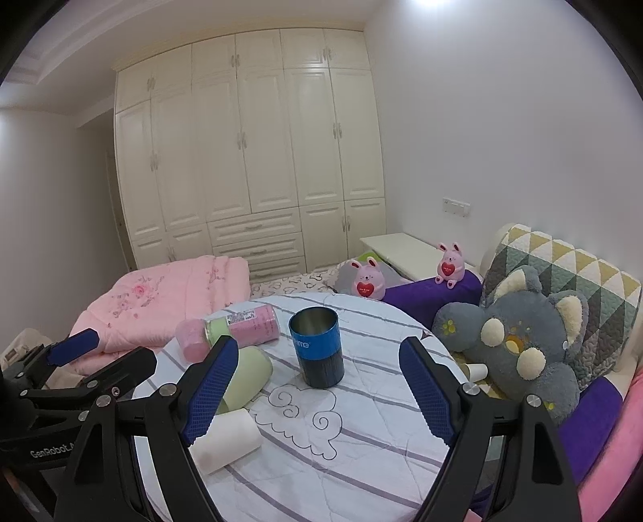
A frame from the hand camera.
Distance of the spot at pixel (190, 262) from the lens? Roughly 149.0 centimetres.
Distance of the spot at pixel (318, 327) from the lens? Roughly 35.1 centimetres.
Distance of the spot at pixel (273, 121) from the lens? Roughly 173.2 centimetres.
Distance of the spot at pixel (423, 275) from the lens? Roughly 117.9 centimetres.
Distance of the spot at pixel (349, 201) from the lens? Roughly 211.1 centimetres.
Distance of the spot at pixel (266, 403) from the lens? Roughly 31.9 centimetres.
